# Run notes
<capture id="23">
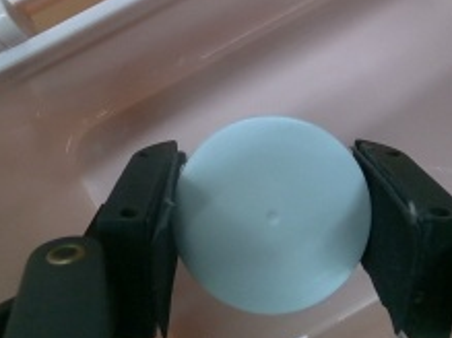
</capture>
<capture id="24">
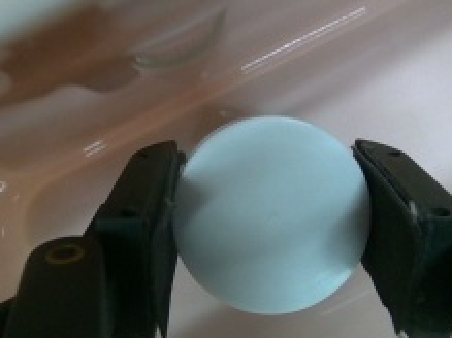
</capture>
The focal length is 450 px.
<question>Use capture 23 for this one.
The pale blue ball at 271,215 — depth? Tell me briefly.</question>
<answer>Depth: 0.090 m.</answer>
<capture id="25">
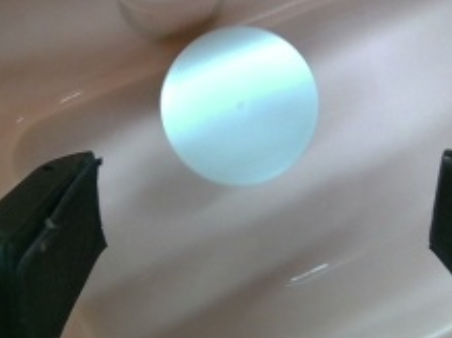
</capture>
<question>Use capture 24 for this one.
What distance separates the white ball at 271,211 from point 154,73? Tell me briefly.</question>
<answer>About 0.077 m apart.</answer>
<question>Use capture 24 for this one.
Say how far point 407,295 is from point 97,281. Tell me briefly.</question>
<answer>About 0.051 m apart.</answer>
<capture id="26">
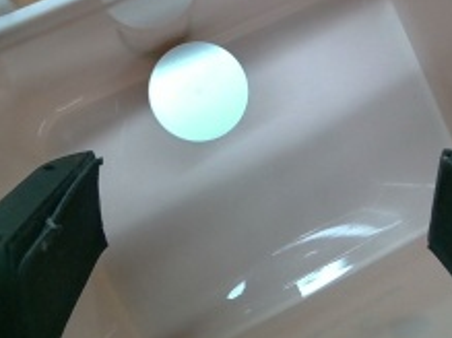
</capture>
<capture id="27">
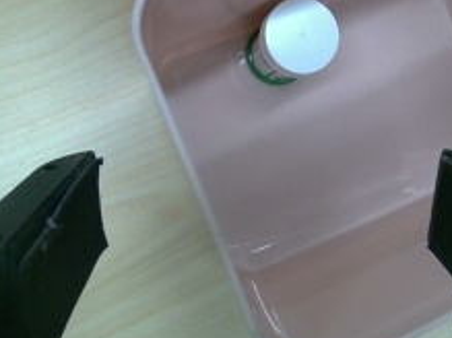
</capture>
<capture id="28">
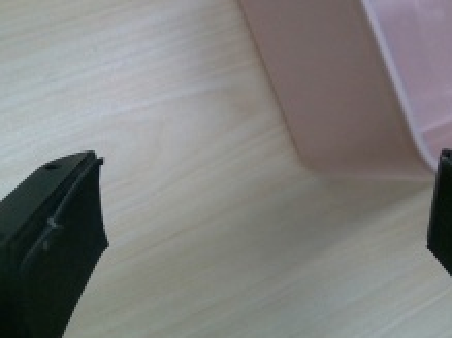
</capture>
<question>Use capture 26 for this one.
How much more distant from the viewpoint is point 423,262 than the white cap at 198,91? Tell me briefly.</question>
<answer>By about 0.061 m.</answer>
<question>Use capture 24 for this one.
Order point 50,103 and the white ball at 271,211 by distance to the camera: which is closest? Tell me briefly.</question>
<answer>It's the white ball at 271,211.</answer>
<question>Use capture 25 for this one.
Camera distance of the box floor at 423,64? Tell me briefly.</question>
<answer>0.173 m or so.</answer>
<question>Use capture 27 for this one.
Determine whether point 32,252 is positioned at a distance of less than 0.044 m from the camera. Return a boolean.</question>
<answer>False</answer>
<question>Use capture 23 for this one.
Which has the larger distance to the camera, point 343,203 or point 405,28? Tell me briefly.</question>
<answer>Point 405,28 lies farther out.</answer>
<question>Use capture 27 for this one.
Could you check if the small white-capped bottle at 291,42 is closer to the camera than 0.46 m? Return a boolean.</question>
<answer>True</answer>
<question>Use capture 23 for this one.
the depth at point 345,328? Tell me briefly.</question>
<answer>The depth is 0.224 m.</answer>
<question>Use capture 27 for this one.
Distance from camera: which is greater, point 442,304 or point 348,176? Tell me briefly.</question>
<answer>point 348,176</answer>
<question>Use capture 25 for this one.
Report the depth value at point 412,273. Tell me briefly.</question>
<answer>The camera is 0.185 m from point 412,273.</answer>
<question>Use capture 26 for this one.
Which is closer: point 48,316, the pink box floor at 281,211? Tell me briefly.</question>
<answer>Point 48,316 is in front.</answer>
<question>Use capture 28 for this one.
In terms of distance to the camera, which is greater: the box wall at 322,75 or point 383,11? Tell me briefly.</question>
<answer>It would be point 383,11.</answer>
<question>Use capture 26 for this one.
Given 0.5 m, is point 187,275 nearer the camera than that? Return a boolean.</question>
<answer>True</answer>
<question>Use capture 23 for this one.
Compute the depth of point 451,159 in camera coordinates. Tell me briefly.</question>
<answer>It's about 0.225 m away.</answer>
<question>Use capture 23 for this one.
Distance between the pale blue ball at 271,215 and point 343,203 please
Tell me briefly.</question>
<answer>Approximately 0.015 m.</answer>
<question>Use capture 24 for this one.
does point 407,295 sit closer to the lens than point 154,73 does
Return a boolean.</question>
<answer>True</answer>
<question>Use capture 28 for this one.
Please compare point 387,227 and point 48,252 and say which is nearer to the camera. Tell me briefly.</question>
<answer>Point 48,252, by the look of it.</answer>
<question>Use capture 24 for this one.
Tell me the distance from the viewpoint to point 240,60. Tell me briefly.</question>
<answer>0.148 m or so.</answer>
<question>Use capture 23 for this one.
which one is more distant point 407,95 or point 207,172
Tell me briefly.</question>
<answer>It would be point 407,95.</answer>
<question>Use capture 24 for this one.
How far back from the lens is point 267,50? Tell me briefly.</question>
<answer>Maybe 0.148 m.</answer>
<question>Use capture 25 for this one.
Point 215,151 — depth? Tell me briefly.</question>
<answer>Looks like 0.112 m.</answer>
